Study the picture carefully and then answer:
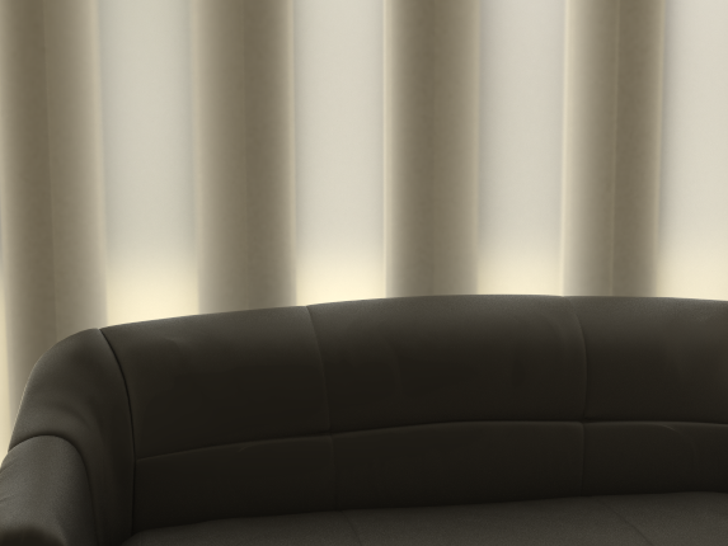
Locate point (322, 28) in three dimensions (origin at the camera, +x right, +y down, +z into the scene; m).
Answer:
(-0.12, -0.69, 3.17)

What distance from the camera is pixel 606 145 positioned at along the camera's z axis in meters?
3.38

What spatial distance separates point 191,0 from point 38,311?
3.20ft

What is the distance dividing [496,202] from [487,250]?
145 mm

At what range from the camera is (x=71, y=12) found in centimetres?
303

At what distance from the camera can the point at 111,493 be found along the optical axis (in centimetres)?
280

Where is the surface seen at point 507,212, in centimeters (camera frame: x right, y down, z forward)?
(42, -18, 336)

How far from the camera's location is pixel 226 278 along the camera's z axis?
3.23 meters

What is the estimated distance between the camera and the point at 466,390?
2973 millimetres

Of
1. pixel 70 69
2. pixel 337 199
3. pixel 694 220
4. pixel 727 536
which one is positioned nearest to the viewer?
pixel 727 536

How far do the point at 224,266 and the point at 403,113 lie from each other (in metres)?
0.68

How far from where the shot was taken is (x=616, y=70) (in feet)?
11.0

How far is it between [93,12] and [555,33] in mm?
1324

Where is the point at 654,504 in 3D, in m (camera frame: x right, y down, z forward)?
(0.72, 0.58, 2.90)

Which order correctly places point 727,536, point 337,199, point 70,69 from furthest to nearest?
point 337,199
point 70,69
point 727,536

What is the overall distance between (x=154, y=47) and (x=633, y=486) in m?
1.76

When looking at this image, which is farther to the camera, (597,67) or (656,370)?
(597,67)

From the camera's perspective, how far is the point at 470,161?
130 inches

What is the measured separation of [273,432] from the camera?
2.89 metres

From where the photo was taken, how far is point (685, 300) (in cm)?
326

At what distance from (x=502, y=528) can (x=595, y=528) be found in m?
0.21

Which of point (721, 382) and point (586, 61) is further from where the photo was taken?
point (586, 61)

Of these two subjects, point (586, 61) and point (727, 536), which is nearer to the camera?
point (727, 536)
